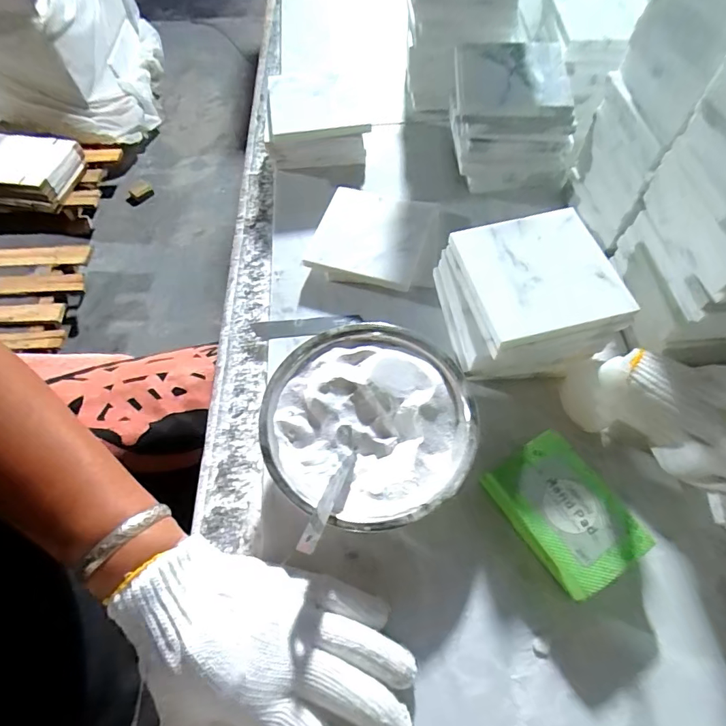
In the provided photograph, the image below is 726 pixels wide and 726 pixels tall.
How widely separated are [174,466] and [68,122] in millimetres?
1179

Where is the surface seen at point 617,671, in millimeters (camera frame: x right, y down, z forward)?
(154, 187, 271)

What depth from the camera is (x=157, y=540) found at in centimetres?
27.4

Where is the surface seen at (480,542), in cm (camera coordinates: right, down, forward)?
(8.2, 12.5, 31.1)

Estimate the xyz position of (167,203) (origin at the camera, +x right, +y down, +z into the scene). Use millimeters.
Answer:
(-582, -475, 1332)

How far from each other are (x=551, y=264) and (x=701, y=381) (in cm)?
13.0

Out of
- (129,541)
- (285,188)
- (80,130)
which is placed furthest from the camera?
(80,130)

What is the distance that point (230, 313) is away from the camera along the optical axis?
424 mm

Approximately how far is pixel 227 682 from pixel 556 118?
0.472 m

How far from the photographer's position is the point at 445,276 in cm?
35.1

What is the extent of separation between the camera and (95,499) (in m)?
0.268

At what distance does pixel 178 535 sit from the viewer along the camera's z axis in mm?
286

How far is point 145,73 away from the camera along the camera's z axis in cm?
125.1

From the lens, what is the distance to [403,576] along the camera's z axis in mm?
303

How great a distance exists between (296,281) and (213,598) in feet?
0.867

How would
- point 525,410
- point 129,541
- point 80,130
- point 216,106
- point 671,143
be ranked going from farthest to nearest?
point 216,106, point 80,130, point 525,410, point 671,143, point 129,541

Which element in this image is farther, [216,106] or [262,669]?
[216,106]

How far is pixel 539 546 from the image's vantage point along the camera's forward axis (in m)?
0.290

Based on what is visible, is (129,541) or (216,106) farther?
(216,106)

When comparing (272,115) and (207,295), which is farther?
(207,295)

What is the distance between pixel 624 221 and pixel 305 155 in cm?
30.0

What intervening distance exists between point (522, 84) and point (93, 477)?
0.454 meters

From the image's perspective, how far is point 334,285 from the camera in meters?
0.410
